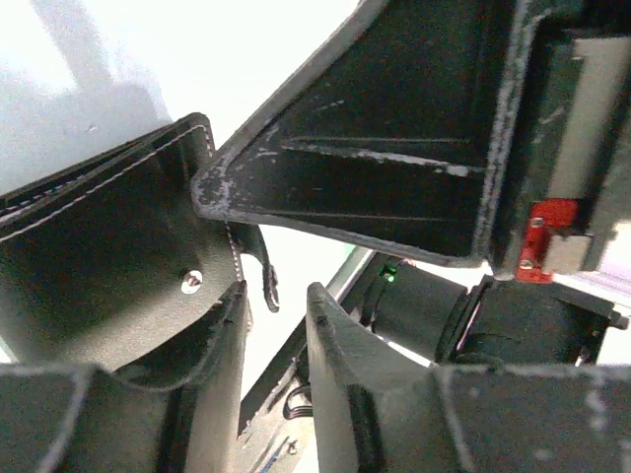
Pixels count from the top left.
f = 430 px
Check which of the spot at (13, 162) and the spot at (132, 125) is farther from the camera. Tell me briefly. The spot at (132, 125) is the farther one.
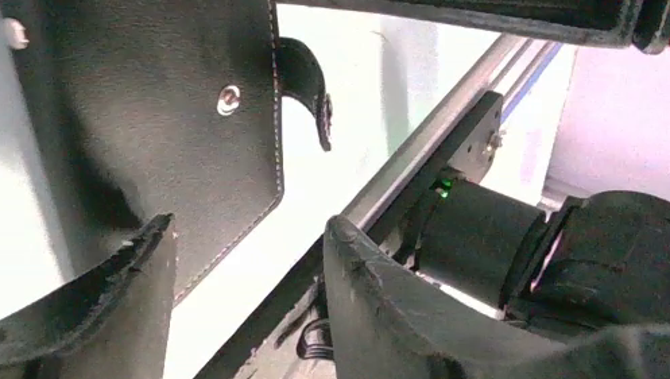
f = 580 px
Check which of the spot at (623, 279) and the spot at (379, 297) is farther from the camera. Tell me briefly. The spot at (623, 279) is the farther one.
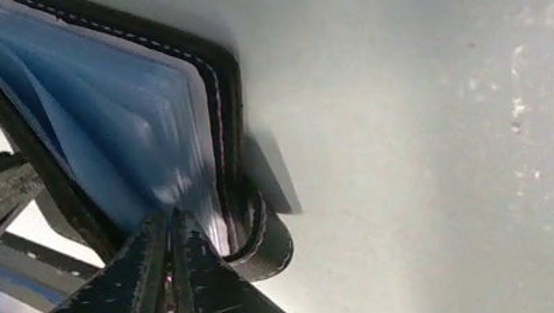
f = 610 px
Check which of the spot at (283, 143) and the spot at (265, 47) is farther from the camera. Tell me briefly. The spot at (283, 143) is the farther one.
